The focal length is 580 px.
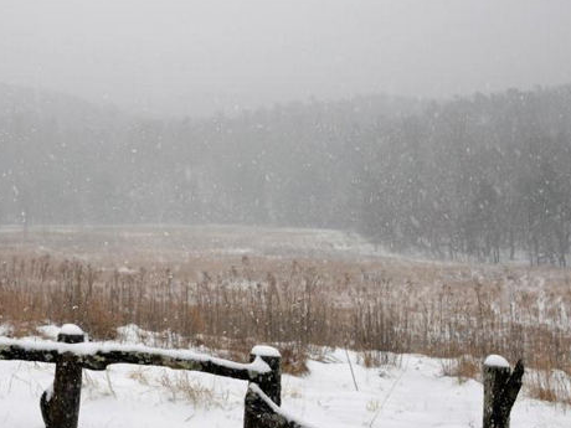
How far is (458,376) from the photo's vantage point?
9244 mm

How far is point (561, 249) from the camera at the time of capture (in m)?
50.6

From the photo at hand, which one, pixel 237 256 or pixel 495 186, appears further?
pixel 495 186

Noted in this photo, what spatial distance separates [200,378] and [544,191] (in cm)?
4945

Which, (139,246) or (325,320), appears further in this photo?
(139,246)

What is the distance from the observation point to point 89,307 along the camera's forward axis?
35.1 ft

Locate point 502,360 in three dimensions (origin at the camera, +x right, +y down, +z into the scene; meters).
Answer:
(1.63, 1.09, 5.02)

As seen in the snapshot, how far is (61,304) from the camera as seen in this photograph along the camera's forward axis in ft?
37.9

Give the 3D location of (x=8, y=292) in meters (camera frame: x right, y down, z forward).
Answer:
(-6.01, 1.69, 12.27)

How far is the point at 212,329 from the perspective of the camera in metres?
11.6

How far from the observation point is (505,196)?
190ft

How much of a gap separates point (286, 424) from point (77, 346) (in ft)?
5.41

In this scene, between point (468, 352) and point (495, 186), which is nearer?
point (468, 352)

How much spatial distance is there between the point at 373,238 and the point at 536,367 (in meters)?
51.8

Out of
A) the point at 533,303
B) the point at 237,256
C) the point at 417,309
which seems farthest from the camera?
the point at 237,256

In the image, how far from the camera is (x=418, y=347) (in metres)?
11.7

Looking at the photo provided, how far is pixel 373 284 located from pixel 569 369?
14.3m

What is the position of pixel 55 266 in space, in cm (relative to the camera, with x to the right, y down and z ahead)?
(-1014, 228, 2502)

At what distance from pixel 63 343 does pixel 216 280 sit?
17.9 metres

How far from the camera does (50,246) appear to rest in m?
43.8

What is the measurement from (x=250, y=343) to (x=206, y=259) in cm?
2312

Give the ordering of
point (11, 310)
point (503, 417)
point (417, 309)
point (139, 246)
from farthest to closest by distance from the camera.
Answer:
point (139, 246) → point (417, 309) → point (11, 310) → point (503, 417)

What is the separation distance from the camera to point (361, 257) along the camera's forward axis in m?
42.3
